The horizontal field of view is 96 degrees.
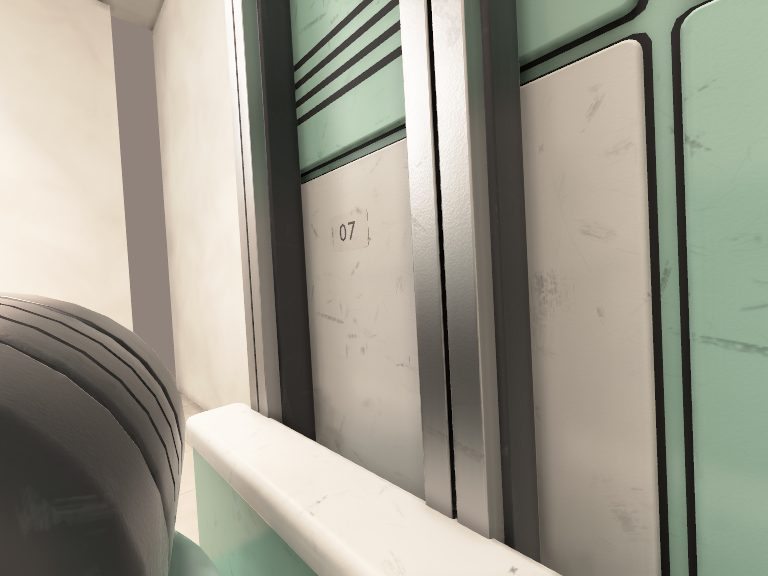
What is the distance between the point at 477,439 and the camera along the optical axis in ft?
0.33

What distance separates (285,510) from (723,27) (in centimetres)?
18.3

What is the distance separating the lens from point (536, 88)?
0.11 m

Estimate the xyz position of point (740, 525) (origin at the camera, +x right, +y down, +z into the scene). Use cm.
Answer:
(8.7, 5.8, 8.4)

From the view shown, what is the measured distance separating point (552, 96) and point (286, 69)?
168mm

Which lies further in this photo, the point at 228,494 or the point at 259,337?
the point at 259,337

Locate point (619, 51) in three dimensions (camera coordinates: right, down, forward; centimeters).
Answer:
(6.5, -6.6, 9.6)

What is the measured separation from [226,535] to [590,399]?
0.589ft

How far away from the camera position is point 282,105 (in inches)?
8.19

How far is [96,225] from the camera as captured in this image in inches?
85.72

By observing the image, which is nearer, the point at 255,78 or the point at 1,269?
the point at 255,78

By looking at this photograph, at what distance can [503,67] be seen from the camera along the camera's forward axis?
0.11 m

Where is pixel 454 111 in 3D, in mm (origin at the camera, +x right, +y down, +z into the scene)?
(20, -51, 99)

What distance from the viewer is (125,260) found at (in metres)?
2.28

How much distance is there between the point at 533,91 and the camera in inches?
4.46

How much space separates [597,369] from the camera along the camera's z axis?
10.5 centimetres

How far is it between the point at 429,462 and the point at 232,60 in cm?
23.9

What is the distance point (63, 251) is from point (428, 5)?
275.5cm

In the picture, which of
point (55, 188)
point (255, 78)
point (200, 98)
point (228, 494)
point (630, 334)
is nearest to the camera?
point (630, 334)

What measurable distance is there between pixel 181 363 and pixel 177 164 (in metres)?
1.34

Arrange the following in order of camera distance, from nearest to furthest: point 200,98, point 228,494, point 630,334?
point 630,334 → point 228,494 → point 200,98

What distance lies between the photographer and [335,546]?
0.331 ft

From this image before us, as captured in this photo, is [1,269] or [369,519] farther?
[1,269]
